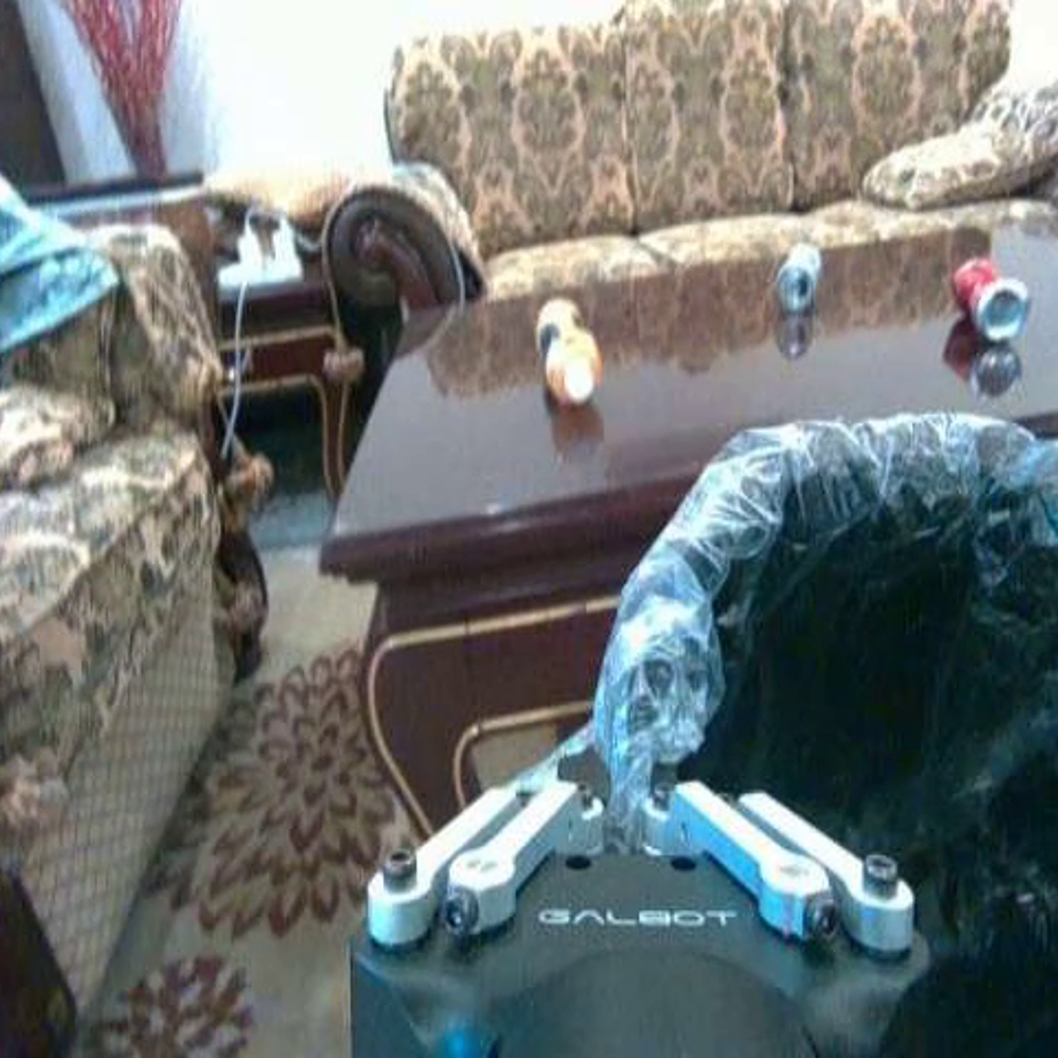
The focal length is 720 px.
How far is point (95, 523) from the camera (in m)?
0.934
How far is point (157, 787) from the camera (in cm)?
110.0
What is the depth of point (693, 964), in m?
0.109
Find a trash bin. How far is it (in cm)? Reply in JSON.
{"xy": [977, 640], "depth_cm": 26.4}
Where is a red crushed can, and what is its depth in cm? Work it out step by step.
Position in the image: (992, 303)
Opposite edges: (959, 267), (1022, 330)
Apparent size = √((1022 - 959)² + (330 - 267)²) = 89 px
Actual size ≈ 11.0 cm
Depth = focal length × actual size / apparent size = 720 × 11.0 / 89 = 89.0 cm
